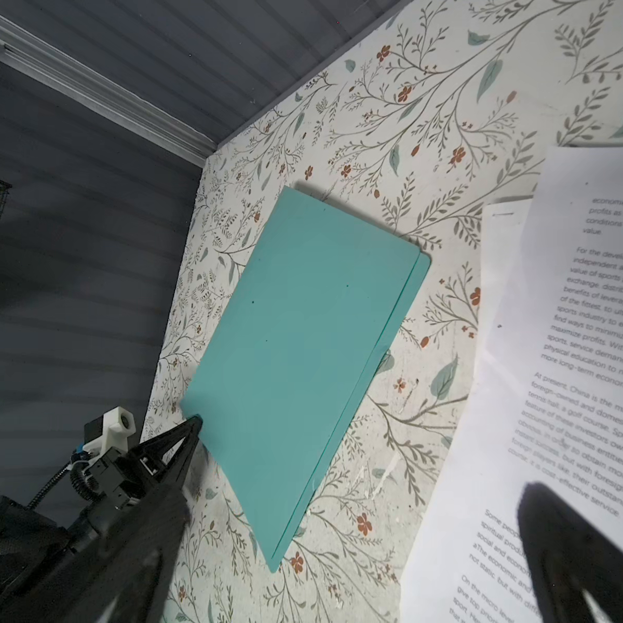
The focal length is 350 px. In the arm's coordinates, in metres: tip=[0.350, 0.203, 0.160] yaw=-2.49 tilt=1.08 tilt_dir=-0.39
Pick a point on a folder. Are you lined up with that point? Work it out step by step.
Folder: at (330, 282)
Where the gripper would land if lowered straight down: (533, 479)
Error right in the image ≈ -0.159 m
Error up in the image ≈ 0.165 m
Image right, in the arm's axes = (cos(yaw), sin(yaw)) = (cos(-2.49), sin(-2.49)) = (-0.795, -0.606)
Image up, in the arm's axes = (-sin(yaw), cos(yaw)) = (0.606, -0.795)
Move = error right × image right + error up × image up = -0.159 × (-0.795, -0.606) + 0.165 × (0.606, -0.795) = (0.226, -0.035) m
Goal = tip + move = (0.350, 0.203) + (0.226, -0.035) = (0.576, 0.168) m
Length of the move = √(0.226² + (-0.035)²) = 0.229 m
Lined up (within 0.02 m)? 0.229 ≥ 0.02, so no
